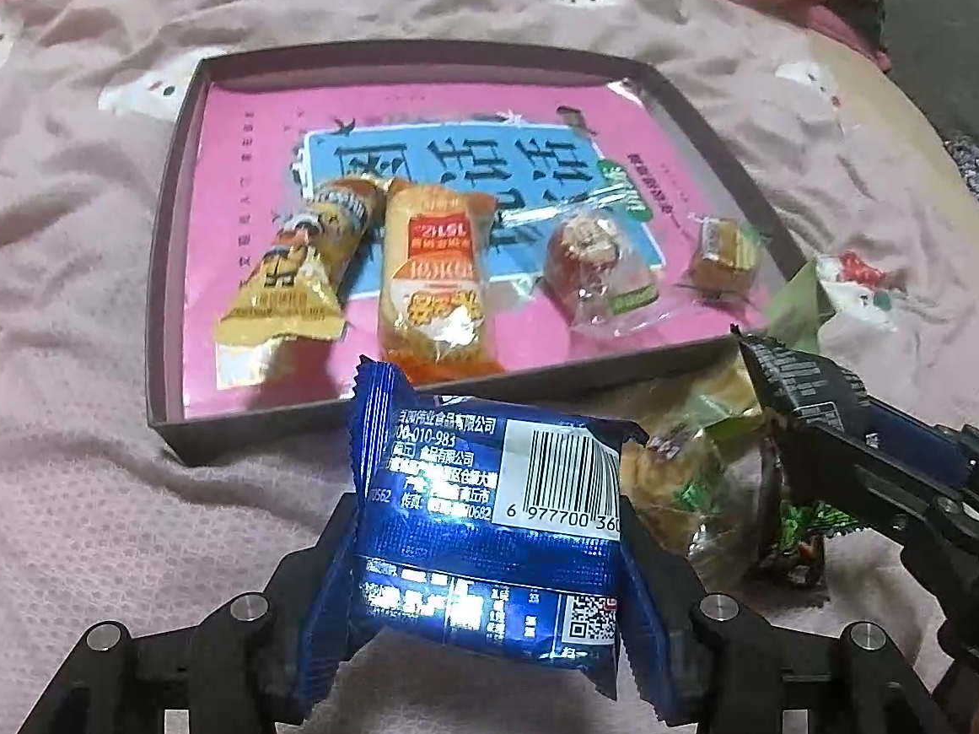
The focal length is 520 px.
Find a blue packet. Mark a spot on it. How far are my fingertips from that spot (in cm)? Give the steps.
Where the fingertips would meet: pixel (489, 507), depth ≈ 13.1 cm
Blue packet: pixel (489, 508), depth ≈ 9.9 cm
Forward = object depth - fingertip depth = 9.9 - 13.1 = -3.2 cm
Right of the fingertips ≈ 0.0 cm
Down from the fingertips ≈ -0.8 cm
Distance = √(forward² + right² + down²) = √((-3.2)² + 0.0² + (-0.8)²) = 3.3 cm
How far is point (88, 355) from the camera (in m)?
0.16
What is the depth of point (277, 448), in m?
0.15
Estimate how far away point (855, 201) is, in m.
0.33
